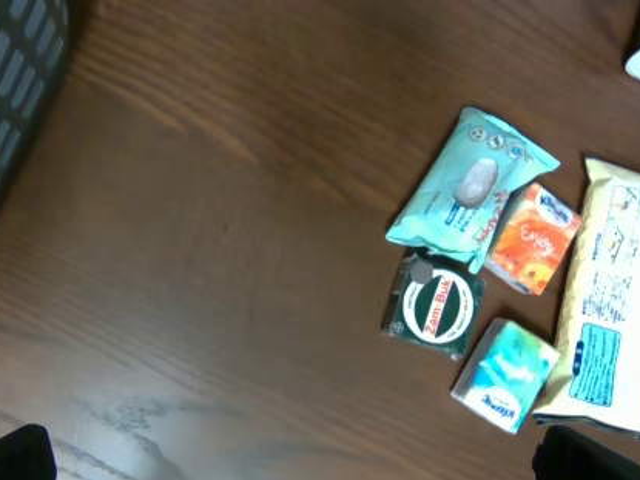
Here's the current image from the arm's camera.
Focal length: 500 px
**Question:** Set the gripper width for the small orange packet: how wide is it?
**Answer:** About 5.3 centimeters.

**Question:** What would the small orange packet measure tip to tip?
**Answer:** About 7.5 centimeters.

**Question:** From this vantage point, how far off is the small orange packet?
**Answer:** About 38.1 centimeters.

